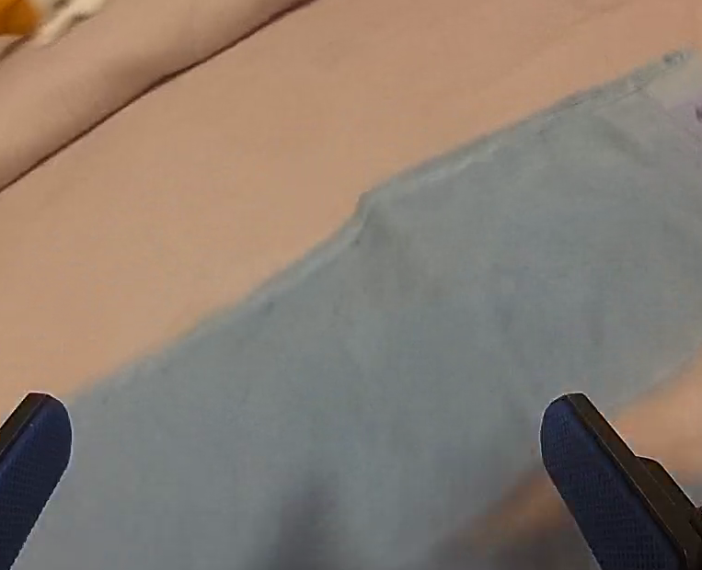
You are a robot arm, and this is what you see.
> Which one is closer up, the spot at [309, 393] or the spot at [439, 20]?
spot at [309, 393]
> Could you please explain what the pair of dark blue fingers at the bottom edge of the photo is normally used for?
They are normally used for grasping and picking up objects.
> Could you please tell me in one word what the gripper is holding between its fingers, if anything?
Nothing
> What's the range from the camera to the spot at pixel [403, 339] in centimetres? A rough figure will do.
27
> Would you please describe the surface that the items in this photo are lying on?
They are lying on a soft, pale pink or peach fabric surface that looks like a bedsheet.
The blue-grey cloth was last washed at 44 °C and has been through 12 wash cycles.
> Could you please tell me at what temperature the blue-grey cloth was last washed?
At 44 °C
